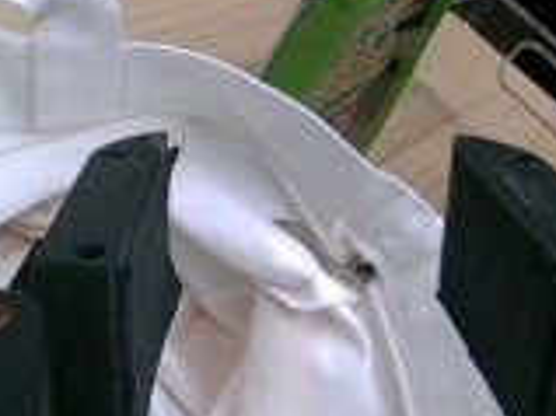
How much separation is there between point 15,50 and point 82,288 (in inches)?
5.42

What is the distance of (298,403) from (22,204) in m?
0.10

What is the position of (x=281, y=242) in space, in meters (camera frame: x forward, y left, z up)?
(0.230, -0.001, -0.011)

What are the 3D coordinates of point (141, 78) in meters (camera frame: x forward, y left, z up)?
(0.214, 0.039, 0.037)

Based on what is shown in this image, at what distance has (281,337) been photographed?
0.23m

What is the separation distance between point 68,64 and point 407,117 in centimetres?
29.3

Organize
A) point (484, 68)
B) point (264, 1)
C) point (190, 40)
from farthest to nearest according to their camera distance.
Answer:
1. point (484, 68)
2. point (264, 1)
3. point (190, 40)

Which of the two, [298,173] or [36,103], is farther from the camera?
[298,173]

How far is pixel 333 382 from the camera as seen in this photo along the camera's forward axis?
0.22m

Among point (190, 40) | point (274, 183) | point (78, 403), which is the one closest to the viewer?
point (78, 403)

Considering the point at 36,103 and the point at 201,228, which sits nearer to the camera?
the point at 36,103

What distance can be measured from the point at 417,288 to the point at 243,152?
0.07m

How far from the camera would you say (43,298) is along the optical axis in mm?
78

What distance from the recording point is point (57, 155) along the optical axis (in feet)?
0.72

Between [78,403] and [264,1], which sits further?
[264,1]

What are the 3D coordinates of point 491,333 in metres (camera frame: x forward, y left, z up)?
(0.099, -0.028, -0.016)

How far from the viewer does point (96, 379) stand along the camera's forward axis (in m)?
0.08

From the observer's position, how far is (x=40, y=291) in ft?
0.26

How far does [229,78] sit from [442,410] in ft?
0.36

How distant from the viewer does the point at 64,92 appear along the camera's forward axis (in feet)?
0.68

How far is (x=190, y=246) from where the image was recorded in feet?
0.78

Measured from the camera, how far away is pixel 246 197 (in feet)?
0.79
